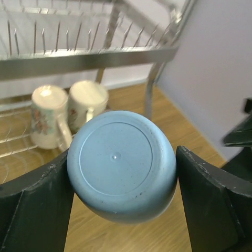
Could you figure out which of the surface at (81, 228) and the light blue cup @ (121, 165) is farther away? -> the surface at (81, 228)
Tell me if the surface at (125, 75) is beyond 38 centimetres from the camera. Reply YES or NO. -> YES
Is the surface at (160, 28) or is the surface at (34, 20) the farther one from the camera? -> the surface at (34, 20)
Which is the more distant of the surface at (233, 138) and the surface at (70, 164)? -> the surface at (233, 138)
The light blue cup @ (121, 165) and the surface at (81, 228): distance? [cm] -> 43.6 centimetres
